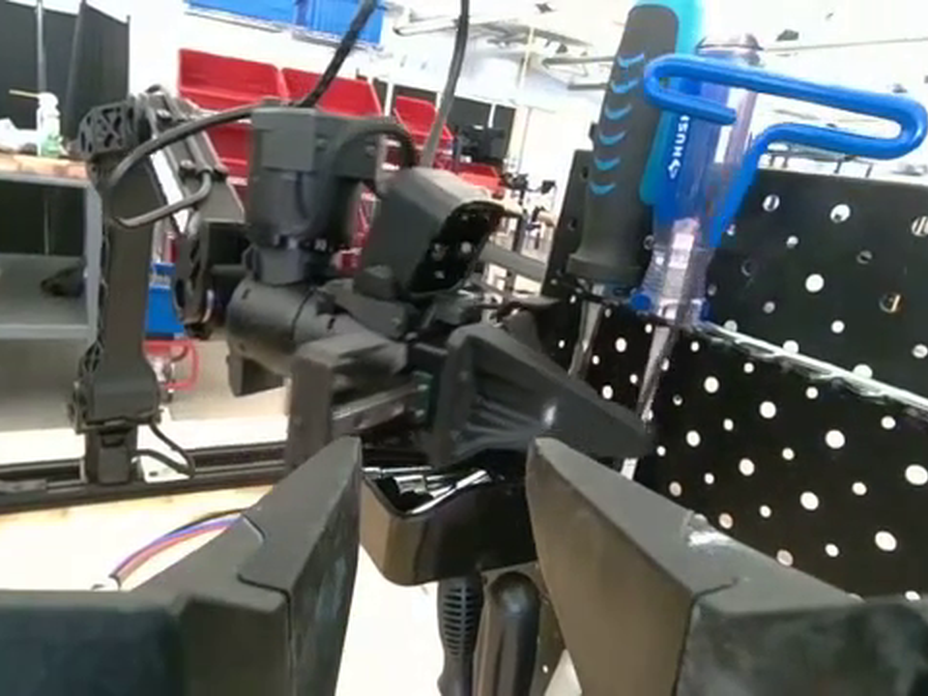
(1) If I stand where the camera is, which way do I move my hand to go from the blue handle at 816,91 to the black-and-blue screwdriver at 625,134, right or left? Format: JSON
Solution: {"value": "left"}
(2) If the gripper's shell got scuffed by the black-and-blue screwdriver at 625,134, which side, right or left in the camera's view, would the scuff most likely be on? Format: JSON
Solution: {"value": "right"}
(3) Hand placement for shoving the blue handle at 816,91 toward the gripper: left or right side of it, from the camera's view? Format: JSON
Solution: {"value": "right"}
